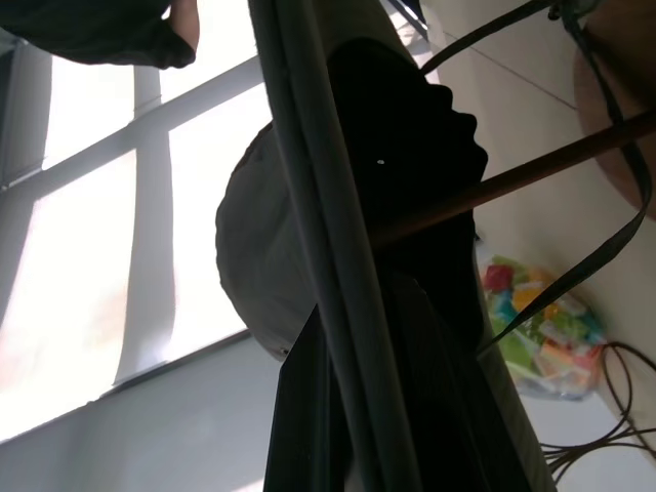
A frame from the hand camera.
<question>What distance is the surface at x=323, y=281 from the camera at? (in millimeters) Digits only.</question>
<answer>63</answer>
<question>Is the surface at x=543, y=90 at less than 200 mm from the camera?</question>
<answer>no</answer>
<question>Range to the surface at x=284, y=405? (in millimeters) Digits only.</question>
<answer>66</answer>
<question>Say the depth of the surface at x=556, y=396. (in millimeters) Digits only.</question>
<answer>513</answer>
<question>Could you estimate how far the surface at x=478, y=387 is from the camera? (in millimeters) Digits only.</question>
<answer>66</answer>
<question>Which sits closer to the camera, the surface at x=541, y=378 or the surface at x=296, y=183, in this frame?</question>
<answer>surface at x=296, y=183</answer>
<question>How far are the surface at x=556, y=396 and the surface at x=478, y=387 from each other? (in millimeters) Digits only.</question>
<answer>548</answer>
